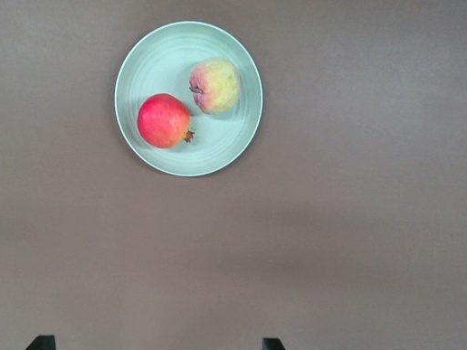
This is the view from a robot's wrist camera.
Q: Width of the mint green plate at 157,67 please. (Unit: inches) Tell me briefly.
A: Width-wise, the mint green plate at 157,67 comes in at 8.9in.
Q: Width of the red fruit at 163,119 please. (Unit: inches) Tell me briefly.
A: Width-wise, the red fruit at 163,119 comes in at 3.0in.
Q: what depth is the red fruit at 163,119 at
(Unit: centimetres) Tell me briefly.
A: The red fruit at 163,119 sits 49.2cm from the camera.
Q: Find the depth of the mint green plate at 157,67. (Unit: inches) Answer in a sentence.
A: The range from the camera to the mint green plate at 157,67 is 21.1in.
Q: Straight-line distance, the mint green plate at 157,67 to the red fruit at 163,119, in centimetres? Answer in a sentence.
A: The segment joining the mint green plate at 157,67 and the red fruit at 163,119 has a length of 10.5cm.
